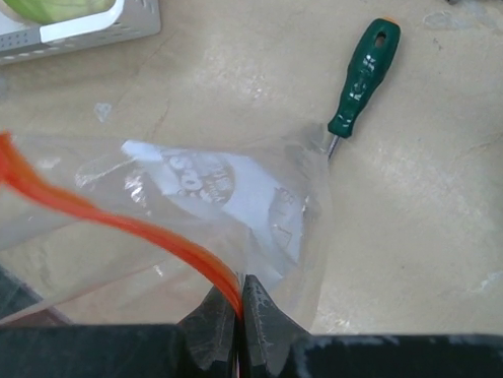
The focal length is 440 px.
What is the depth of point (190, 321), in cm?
9.4
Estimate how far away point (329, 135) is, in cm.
33.8
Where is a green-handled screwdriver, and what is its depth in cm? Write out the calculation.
Position in the image: (360, 76)
Edge pixels: (329, 144), (390, 22)
Size in the image = √((390 − 329)² + (144 − 22)²) = 136 px
True size ≈ 9.6 cm
Depth = focal length × true size ÷ size in the image = 440 × 9.6 ÷ 136 = 31.1 cm
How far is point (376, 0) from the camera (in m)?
0.324
